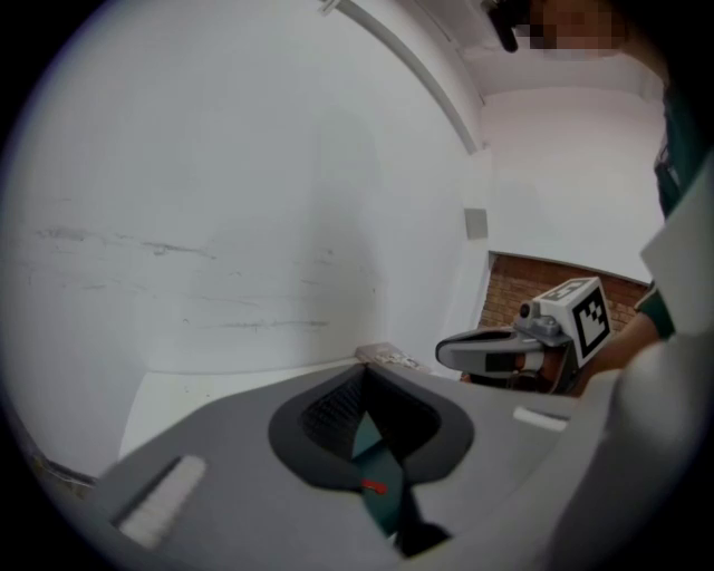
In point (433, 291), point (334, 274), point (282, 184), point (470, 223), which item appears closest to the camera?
point (282, 184)

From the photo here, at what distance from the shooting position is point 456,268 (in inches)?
40.99

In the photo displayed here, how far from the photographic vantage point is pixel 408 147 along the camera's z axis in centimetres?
55.1

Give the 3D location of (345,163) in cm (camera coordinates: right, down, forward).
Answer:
(-3.9, -34.1, 41.2)

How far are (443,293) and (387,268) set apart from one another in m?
0.56

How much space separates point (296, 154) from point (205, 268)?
1.072 feet

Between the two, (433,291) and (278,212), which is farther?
(433,291)

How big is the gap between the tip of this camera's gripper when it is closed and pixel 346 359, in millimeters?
502

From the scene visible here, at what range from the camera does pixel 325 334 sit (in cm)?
49.1

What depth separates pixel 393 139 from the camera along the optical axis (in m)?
0.50

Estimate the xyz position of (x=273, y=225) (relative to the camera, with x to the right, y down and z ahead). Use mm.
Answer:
(-192, -132, 344)

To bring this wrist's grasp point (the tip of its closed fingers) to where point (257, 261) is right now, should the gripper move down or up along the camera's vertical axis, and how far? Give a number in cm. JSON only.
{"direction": "up", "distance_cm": 10.4}

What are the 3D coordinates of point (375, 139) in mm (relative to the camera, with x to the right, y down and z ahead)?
(54, -476, 451)

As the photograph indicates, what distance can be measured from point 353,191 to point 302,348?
47.7cm

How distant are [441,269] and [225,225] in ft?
3.12

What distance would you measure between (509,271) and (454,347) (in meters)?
1.33

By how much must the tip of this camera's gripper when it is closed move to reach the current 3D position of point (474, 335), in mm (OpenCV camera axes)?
(139, 11, 75)

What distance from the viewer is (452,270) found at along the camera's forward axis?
995 mm

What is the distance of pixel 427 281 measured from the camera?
811mm

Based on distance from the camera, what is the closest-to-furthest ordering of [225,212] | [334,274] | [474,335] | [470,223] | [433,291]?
1. [474,335]
2. [225,212]
3. [334,274]
4. [433,291]
5. [470,223]

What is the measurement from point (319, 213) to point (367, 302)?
32.6 centimetres

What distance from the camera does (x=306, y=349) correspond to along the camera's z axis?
1.506ft

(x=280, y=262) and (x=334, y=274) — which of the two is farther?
(x=334, y=274)

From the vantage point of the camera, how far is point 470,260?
1046 mm

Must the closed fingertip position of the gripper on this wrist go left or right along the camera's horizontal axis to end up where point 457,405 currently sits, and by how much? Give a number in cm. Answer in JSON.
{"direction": "right", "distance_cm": 3.0}

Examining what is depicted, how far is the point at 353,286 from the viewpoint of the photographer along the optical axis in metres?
0.52

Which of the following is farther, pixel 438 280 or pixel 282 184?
pixel 438 280
